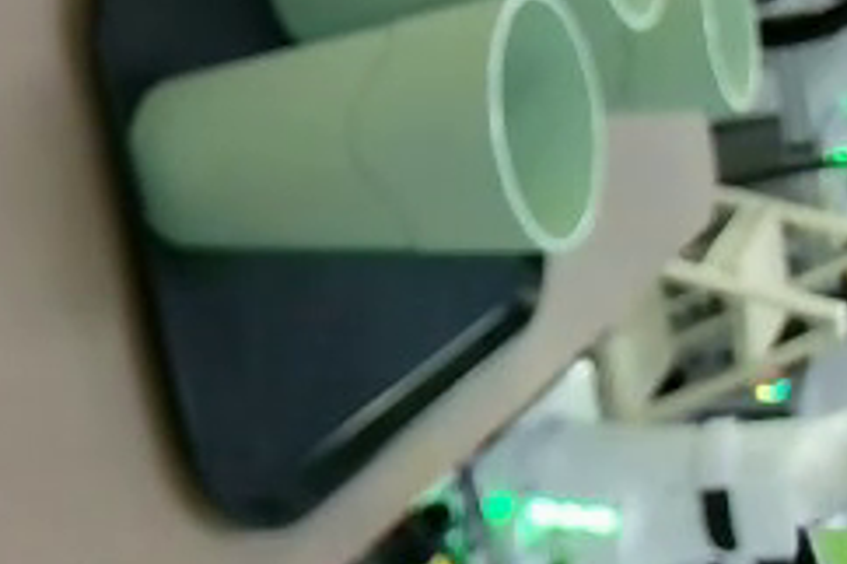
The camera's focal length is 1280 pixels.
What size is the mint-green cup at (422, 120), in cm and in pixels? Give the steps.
Physical span ~ 17.2 cm
Opposite edges: (134, 120), (603, 120)
Span in the image = 603 - 134 = 469 px
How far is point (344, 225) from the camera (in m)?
0.43
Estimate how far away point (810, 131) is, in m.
2.52
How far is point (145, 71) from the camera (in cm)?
49.0
